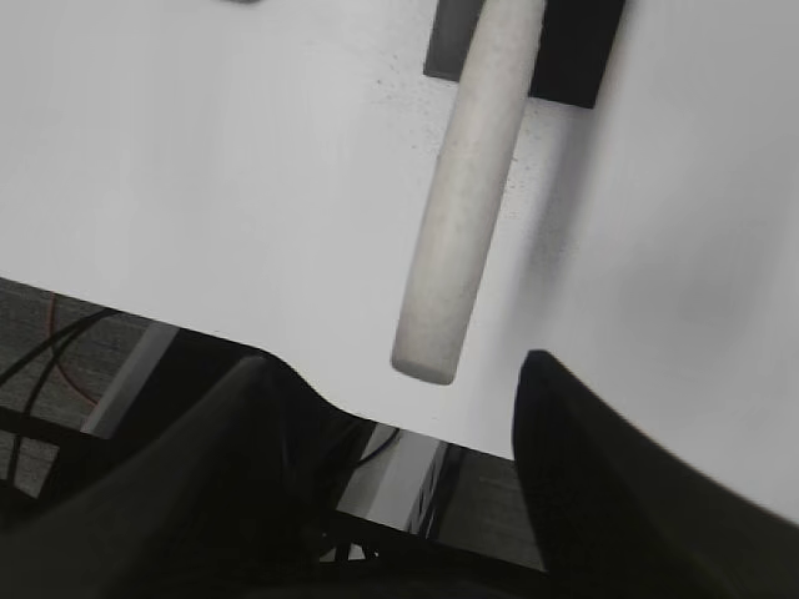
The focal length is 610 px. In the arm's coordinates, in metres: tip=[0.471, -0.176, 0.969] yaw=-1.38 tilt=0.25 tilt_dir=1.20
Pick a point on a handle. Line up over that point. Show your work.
Handle: at (476, 155)
Where the gripper would land: (424, 330)
Offset right in the picture ≈ 0.012 m
Offset up in the picture ≈ 0.045 m
Picture right, in the arm's axes = (cos(yaw), sin(yaw)) = (cos(-1.38), sin(-1.38)) = (0.190, -0.982)
Picture up, in the arm's axes = (-sin(yaw), cos(yaw)) = (0.982, 0.190)
Move = offset right × picture right + offset up × picture up = 0.012 × (0.190, -0.982) + 0.045 × (0.982, 0.190) = (0.046, -0.003) m
Target = tip + move = (0.471, -0.176) + (0.046, -0.003) = (0.517, -0.179) m
Distance to move = √(0.046² + (-0.003)²) = 0.046 m
Already lined up (within 0.02 m)? 0.046 ≥ 0.02, so no
